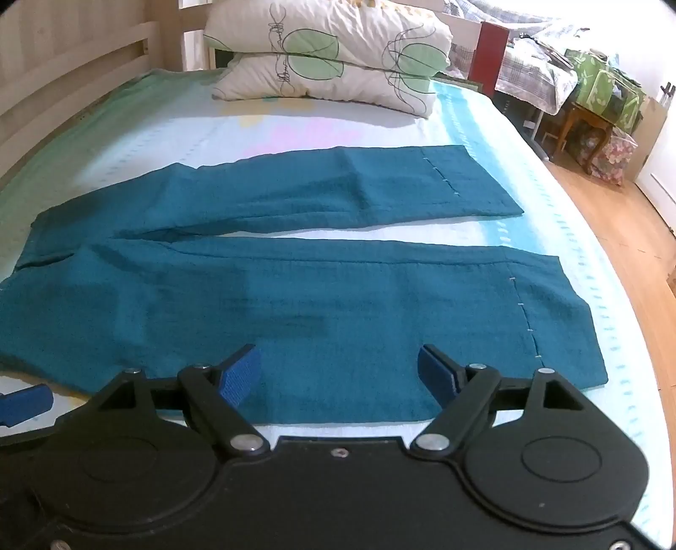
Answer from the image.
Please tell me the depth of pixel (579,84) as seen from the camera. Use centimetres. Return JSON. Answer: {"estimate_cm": 95.1}
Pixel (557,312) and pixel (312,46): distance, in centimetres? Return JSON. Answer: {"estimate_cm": 67.6}
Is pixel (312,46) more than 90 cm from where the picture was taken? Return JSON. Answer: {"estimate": false}
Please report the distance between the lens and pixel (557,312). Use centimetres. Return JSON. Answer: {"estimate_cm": 30.5}
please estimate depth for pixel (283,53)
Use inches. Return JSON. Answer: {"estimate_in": 23.1}
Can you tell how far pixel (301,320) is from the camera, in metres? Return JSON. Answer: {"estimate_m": 0.293}
